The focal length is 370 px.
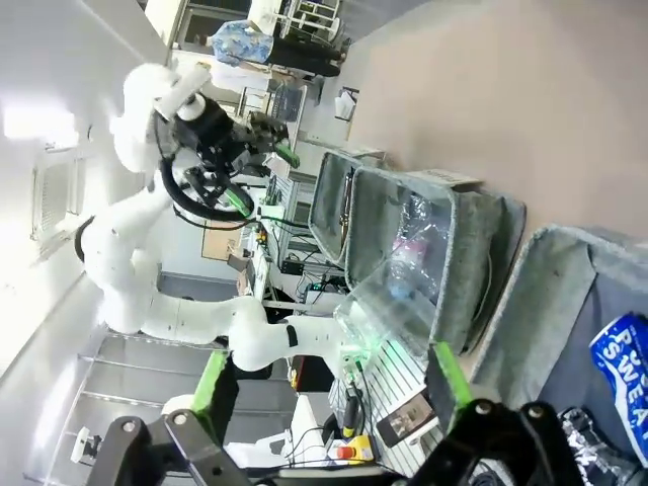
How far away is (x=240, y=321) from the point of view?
0.905 m

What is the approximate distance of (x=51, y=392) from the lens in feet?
8.237

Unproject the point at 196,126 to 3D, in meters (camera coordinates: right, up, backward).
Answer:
(-0.165, 0.163, -0.436)

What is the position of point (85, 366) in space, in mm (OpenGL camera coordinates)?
(-2584, -1247, -3228)

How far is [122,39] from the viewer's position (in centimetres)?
293.4

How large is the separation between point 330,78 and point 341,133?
1.104m

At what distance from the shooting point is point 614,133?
27.0 cm

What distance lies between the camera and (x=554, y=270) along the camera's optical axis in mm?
313

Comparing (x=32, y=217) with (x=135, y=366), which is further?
(x=135, y=366)

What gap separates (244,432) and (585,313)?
371.1 centimetres

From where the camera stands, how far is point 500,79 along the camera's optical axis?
439mm

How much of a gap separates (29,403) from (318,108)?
14.345 ft

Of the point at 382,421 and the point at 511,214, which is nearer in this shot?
the point at 511,214

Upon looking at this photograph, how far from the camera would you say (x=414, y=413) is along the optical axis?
0.673m

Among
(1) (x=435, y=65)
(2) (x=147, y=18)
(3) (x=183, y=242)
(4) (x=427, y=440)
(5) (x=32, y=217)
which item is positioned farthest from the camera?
(3) (x=183, y=242)

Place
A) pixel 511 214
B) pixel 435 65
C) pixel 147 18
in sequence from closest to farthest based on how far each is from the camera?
pixel 511 214
pixel 435 65
pixel 147 18

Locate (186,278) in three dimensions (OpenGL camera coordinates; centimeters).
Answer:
(-234.4, -47.5, -593.6)

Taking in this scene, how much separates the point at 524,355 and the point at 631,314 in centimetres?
13.2

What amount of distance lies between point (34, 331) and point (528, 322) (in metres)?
3.313

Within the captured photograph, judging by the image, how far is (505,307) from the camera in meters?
0.308

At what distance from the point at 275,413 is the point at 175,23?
17.905ft

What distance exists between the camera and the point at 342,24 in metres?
3.843

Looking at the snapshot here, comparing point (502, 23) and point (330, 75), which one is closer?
point (502, 23)
